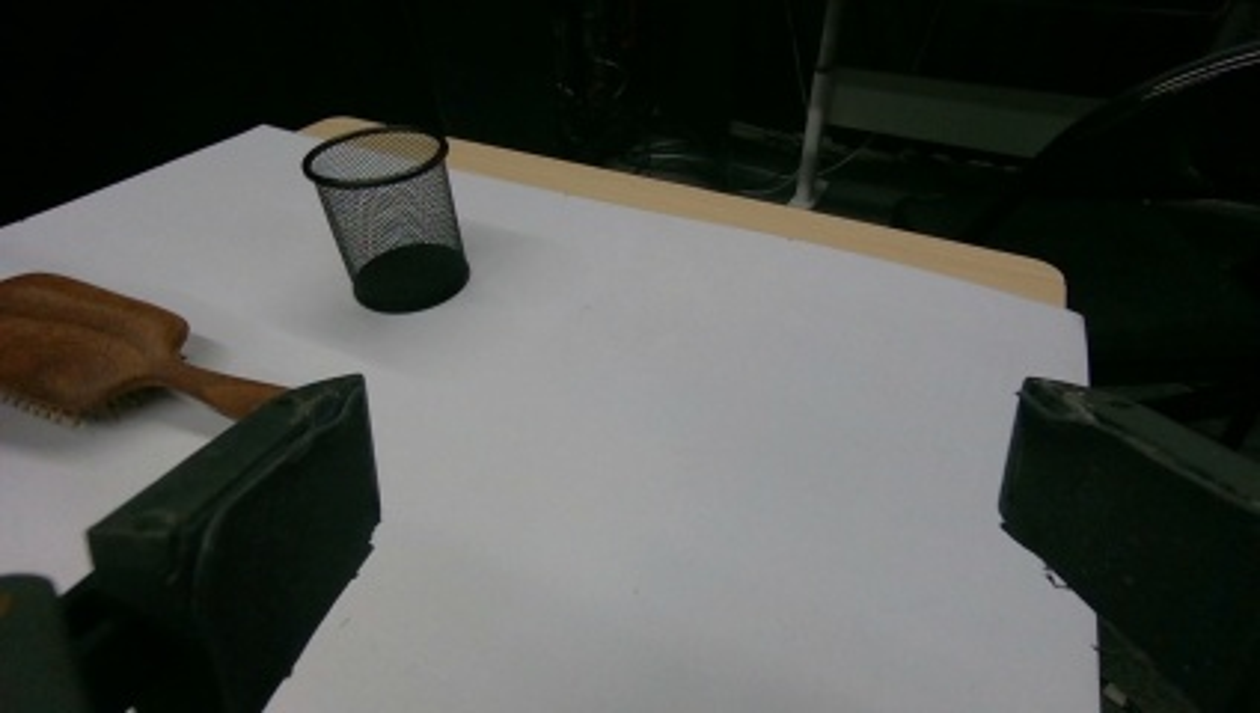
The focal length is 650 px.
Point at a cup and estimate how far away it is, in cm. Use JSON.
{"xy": [390, 218], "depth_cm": 39.6}
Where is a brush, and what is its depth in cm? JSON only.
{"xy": [87, 349], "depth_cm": 35.3}
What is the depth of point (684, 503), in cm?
31.6
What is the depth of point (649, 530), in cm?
30.5
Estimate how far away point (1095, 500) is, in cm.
7.3
